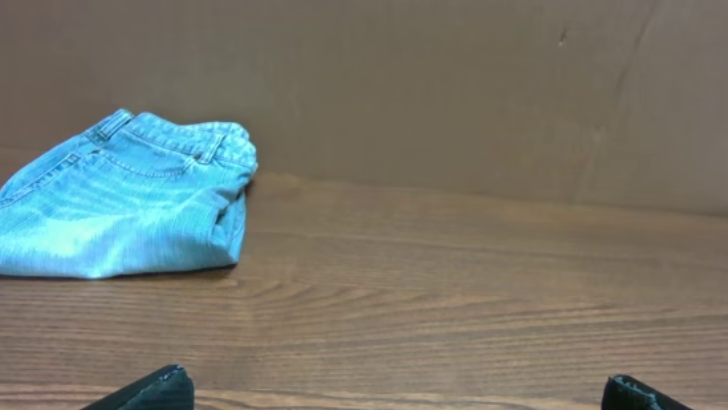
How far are the tips of the gripper jaws from the cloth @ (70, 206), in cm?
=> Close to 44.6 centimeters.
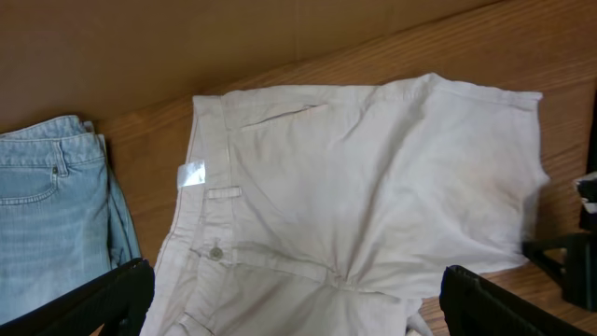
How far are the tips of the gripper jaws from the cloth @ (374, 181), in cm?
=> Close to 35.9 centimeters.
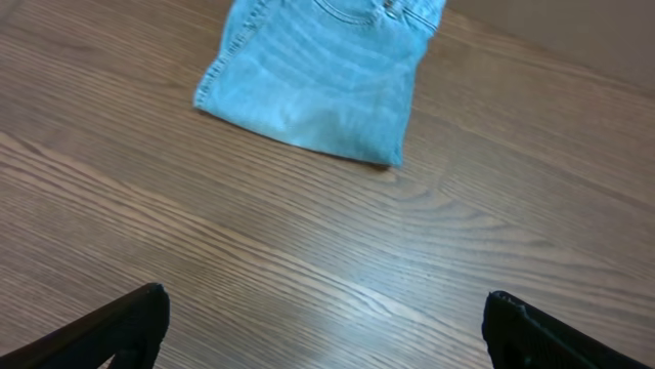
How far are the tips of the gripper jaws from the denim shorts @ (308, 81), in cm?
=> Close to 29.9 centimeters.
